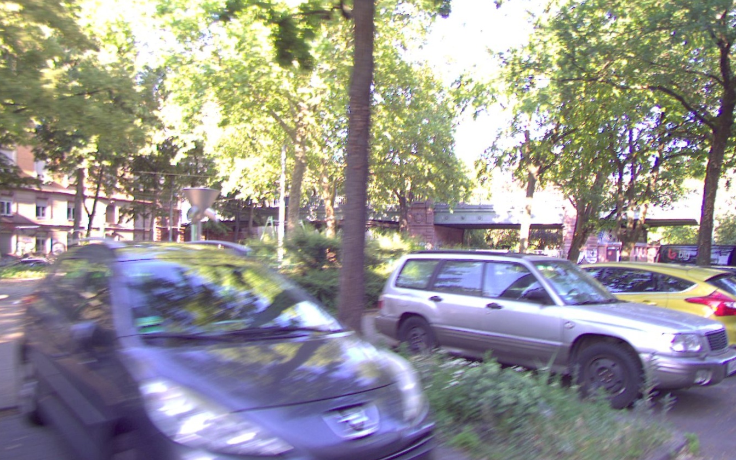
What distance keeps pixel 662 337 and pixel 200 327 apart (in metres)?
4.35

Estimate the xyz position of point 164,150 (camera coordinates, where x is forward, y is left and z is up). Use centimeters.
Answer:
(4119, 1571, 592)

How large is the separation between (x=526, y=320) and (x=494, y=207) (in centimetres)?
4917

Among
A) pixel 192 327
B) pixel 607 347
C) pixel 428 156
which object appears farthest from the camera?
pixel 428 156

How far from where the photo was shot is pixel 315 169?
4141 cm

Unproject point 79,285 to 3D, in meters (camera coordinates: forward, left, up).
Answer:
(3.68, 2.03, -0.37)

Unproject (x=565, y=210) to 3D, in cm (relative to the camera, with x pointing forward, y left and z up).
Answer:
(5317, -1855, 173)

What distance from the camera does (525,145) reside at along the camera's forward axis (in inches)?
954

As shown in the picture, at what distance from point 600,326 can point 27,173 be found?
166ft

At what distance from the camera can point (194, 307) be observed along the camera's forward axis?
4.37 metres

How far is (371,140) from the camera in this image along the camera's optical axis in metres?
6.26

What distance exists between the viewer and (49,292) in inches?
167

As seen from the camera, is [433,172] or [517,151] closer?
[517,151]

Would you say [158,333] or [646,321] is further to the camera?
[646,321]

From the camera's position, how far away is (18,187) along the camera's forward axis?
44179 mm

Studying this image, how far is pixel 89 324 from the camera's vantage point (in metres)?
2.95

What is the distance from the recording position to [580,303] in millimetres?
6077

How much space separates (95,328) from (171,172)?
41000mm

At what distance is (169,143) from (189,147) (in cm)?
259

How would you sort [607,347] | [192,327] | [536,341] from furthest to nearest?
[536,341] → [607,347] → [192,327]

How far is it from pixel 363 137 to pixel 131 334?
341 cm

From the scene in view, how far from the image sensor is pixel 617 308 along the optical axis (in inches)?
231
